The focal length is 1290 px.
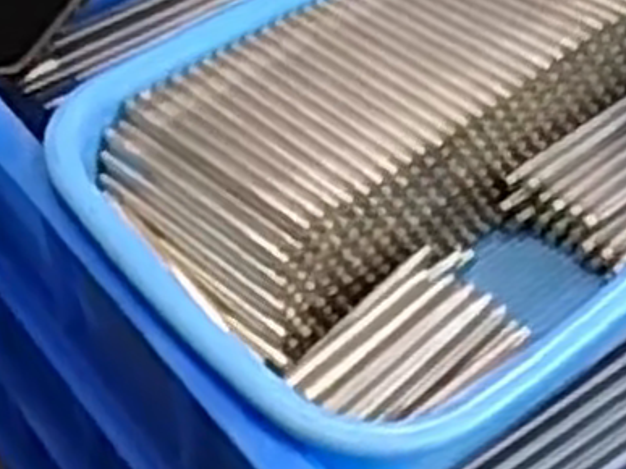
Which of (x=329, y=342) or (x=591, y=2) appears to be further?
(x=591, y=2)

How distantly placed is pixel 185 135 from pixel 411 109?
0.294ft

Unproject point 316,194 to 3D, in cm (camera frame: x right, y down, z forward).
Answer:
(0.1, -1.4, 45.5)

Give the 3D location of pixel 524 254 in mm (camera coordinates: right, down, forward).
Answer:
(86, 8, 531)

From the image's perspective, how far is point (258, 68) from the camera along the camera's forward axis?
50.6 centimetres

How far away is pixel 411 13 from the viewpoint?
54.3 cm

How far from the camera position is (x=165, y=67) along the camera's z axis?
50.5 centimetres

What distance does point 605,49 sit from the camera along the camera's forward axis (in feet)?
1.772

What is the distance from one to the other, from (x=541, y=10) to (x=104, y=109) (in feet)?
0.619

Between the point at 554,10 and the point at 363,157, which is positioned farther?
the point at 554,10

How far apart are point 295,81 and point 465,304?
0.111 metres

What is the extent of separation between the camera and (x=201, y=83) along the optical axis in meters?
0.498

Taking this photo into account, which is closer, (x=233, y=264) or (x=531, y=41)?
(x=233, y=264)

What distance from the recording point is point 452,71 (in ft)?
1.695

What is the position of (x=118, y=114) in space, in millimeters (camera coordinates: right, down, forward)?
(-74, -46, 488)

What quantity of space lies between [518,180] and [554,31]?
0.210 feet

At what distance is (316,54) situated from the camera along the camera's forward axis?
520mm

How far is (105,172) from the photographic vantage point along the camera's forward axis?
482 mm

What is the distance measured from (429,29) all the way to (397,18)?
1.5cm

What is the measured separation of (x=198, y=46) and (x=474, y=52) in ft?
0.369

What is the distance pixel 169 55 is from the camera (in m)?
0.506
